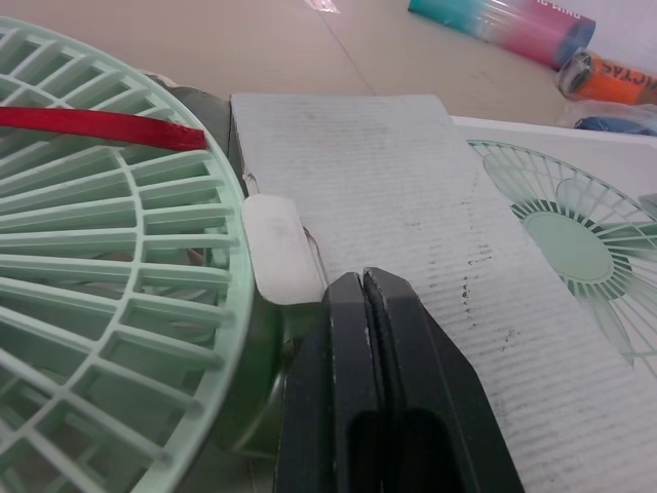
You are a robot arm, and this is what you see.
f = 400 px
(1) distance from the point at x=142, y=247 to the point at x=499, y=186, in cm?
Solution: About 13 cm.
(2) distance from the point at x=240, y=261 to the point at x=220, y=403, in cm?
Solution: About 3 cm.
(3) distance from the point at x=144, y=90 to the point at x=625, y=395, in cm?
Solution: About 15 cm.
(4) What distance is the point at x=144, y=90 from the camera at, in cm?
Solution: About 12 cm.
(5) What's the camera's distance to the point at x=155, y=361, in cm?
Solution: About 8 cm.
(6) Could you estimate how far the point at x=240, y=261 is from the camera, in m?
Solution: About 0.09 m.
